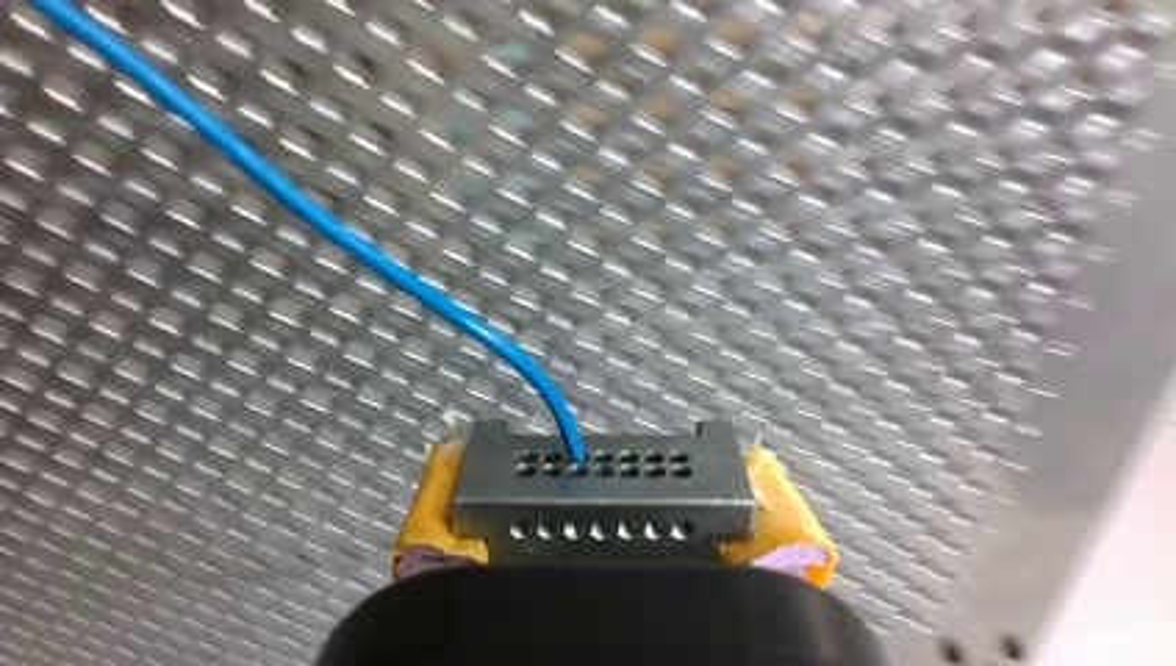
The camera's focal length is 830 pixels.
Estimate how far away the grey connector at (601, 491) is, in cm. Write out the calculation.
Actual size ≈ 4.0 cm
Endpoints: (453, 491), (750, 491)
Apparent size = 750 − 453 = 297 px
Distance from the camera = focal length × actual size / apparent size = 830 × 4.0 / 297 = 11.2 cm
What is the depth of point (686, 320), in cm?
28.6
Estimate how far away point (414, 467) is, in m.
0.329
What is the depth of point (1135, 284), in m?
0.281
